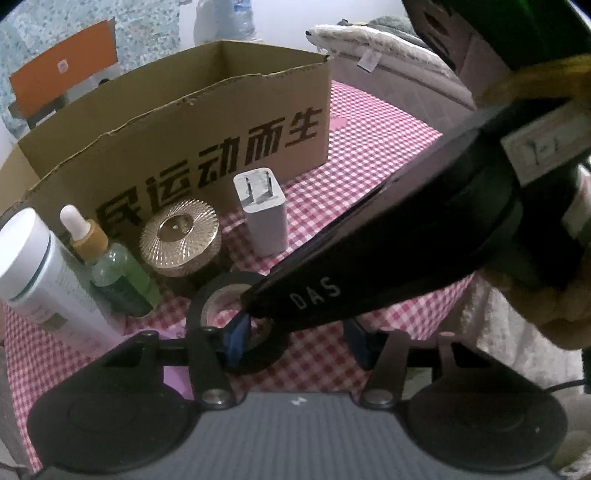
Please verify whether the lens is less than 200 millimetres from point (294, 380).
yes

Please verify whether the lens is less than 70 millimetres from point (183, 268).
no

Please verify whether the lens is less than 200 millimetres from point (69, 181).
yes

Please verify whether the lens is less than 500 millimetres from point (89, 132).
yes

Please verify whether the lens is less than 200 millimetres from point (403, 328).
yes

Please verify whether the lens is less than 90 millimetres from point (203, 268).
no

